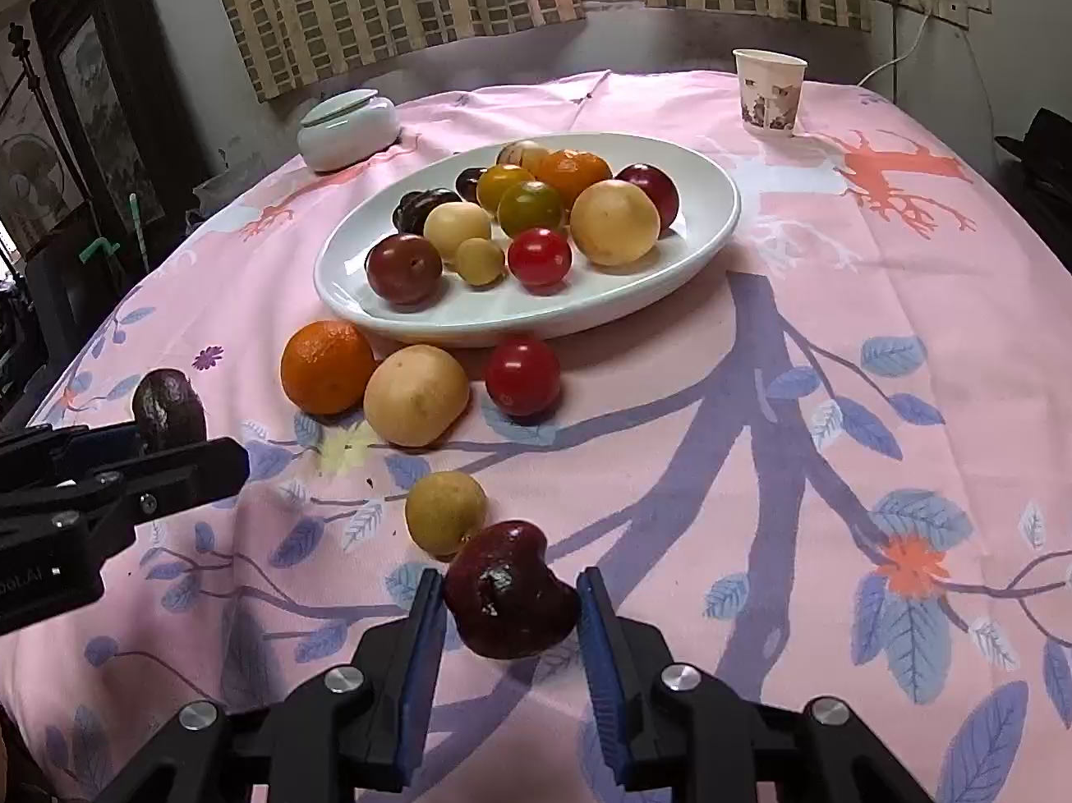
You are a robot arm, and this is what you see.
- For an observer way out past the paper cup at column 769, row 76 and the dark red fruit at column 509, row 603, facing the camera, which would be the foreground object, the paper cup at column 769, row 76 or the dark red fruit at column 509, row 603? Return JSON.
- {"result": "the paper cup"}
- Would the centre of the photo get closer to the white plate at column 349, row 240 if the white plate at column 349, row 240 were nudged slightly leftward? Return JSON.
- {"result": "no"}
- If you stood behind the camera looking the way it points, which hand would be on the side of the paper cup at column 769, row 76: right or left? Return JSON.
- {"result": "right"}
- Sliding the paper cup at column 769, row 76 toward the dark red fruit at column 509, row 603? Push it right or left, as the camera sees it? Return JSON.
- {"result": "left"}
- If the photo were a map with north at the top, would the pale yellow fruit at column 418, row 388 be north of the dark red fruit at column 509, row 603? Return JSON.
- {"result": "yes"}
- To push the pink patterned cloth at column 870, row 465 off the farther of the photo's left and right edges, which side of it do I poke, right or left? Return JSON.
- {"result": "right"}
